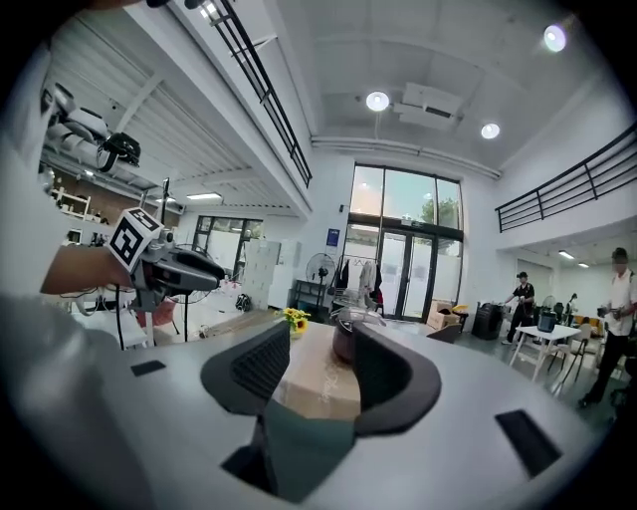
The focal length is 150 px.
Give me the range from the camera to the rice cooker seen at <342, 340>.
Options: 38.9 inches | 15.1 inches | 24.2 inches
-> 24.2 inches
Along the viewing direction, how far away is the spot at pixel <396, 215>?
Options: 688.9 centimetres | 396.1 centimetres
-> 396.1 centimetres
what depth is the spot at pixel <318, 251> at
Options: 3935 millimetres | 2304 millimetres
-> 3935 millimetres
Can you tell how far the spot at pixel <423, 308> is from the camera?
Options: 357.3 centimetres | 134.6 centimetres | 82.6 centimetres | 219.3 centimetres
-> 357.3 centimetres
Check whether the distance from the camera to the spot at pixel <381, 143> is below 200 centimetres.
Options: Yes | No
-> No
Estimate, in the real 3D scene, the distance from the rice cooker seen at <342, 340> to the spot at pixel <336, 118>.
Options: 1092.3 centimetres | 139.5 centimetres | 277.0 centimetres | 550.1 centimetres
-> 550.1 centimetres
